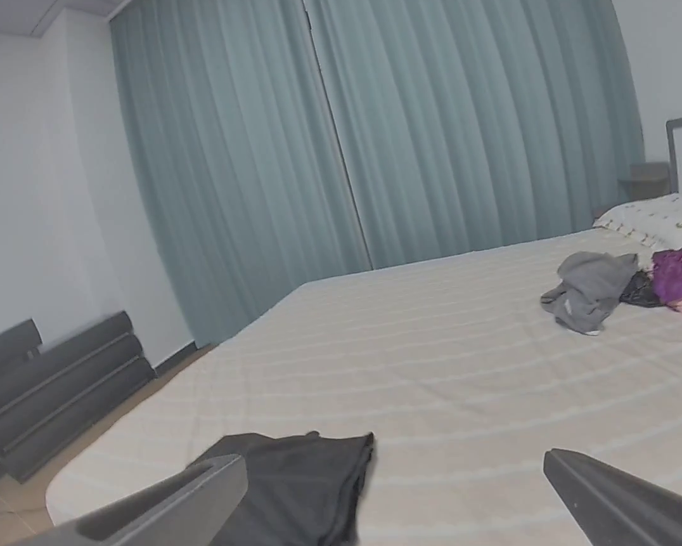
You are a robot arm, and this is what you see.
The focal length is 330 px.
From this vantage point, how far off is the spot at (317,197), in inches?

77.5 in.

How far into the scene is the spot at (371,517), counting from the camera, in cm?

It's 32.6 cm away.

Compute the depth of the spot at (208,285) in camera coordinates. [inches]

Close to 95.7 in.

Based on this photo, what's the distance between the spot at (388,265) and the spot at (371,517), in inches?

Somewhere around 65.5 in.

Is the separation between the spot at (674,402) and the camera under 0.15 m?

no

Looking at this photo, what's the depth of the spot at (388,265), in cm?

The spot at (388,265) sits about 193.6 cm away.

